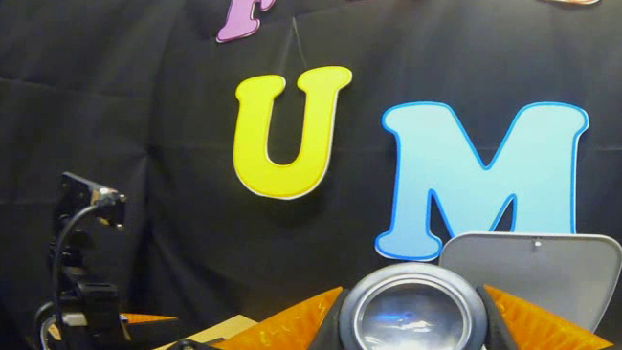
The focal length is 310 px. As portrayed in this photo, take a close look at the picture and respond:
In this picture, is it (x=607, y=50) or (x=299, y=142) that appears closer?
(x=607, y=50)

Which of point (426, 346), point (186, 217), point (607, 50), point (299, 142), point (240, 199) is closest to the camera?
point (426, 346)

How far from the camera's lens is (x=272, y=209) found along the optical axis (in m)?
0.656

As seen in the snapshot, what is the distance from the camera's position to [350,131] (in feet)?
1.794

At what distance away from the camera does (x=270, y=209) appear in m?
0.659

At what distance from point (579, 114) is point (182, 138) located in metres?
0.945

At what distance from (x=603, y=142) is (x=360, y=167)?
0.418 meters

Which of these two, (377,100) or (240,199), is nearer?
(377,100)

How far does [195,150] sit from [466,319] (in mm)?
818

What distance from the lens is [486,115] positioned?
40.7cm

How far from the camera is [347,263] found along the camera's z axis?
1.831 ft

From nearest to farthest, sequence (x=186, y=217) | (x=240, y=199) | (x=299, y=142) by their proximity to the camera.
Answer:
(x=299, y=142) → (x=240, y=199) → (x=186, y=217)

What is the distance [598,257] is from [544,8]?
0.497 metres

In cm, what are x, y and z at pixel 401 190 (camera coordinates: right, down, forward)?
(14.5, 3.0, 47.8)

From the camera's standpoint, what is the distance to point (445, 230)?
1.435 feet

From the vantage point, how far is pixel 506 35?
0.390m

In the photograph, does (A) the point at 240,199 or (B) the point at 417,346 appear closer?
(B) the point at 417,346

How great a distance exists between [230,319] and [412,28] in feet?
3.127

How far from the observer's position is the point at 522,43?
0.374m

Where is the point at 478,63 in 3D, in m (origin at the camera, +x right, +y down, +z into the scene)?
(0.267, -0.213, 0.418)

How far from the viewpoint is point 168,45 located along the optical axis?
946 mm

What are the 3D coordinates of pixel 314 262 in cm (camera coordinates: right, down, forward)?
(-0.2, 20.0, 60.3)

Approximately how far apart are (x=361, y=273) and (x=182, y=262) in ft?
1.879
